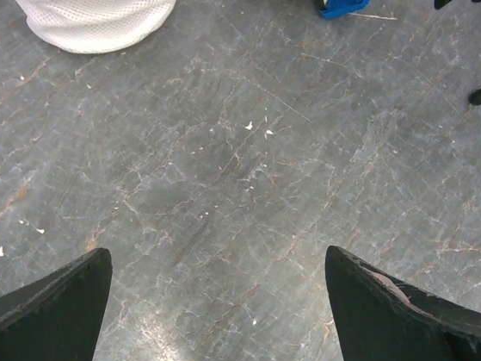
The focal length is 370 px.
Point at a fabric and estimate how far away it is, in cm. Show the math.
Pixel: (87, 26)
Edge pixels: (28, 26), (160, 26)
Apparent span = 160 − 28 = 132 px
True span ≈ 14.7 cm
Depth = focal length × true span ÷ apparent span = 370 × 14.7 ÷ 132 = 41.2 cm
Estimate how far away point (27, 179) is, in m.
0.419
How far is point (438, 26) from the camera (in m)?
0.495
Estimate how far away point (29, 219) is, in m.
0.412
